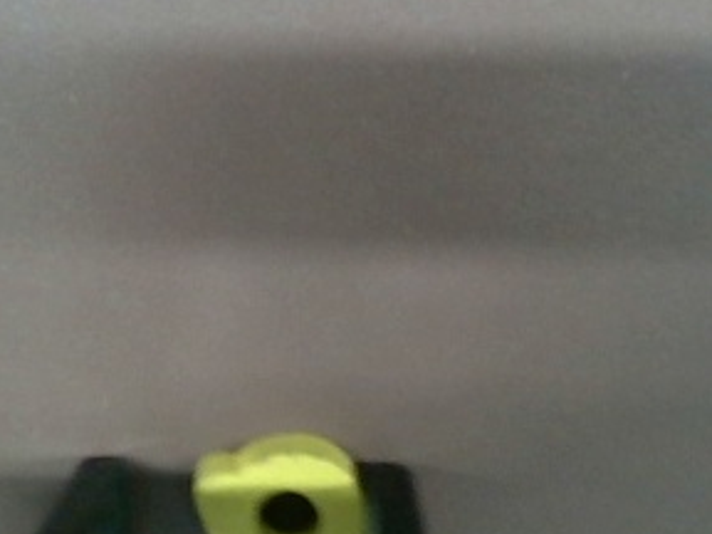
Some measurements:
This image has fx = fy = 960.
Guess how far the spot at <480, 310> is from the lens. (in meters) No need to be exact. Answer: 0.15 m
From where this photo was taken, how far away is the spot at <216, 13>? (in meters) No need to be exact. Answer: 0.14 m
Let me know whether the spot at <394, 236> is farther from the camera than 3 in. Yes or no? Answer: yes
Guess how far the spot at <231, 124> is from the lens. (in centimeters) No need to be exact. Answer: 14 cm
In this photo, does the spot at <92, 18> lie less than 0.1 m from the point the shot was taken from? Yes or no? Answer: no
